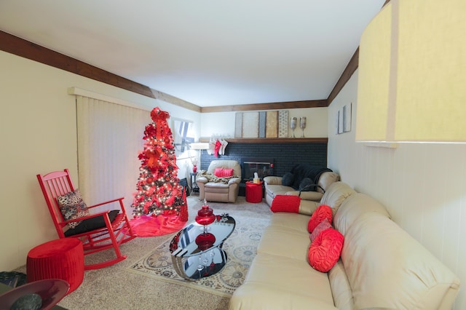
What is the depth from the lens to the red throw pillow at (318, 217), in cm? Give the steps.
Edge pixels: (307, 224), (332, 212)
Physical span across the view ≈ 29.9 cm
Span in pixels = sqrt((332 - 307)^2 + (224 - 212)^2) = 28 px
Focal length ≈ 210 px
Distance = focal length * physical span / span in pixels = 210 * 29.9 / 28 = 224.2 cm
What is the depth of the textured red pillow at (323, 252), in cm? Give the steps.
Edge pixels: (339, 232), (312, 267)
Physical span across the view ≈ 33.3 cm
Span in pixels = sqrt((339 - 312)^2 + (267 - 232)^2) = 44 px
Distance = focal length * physical span / span in pixels = 210 * 33.3 / 44 = 158.9 cm
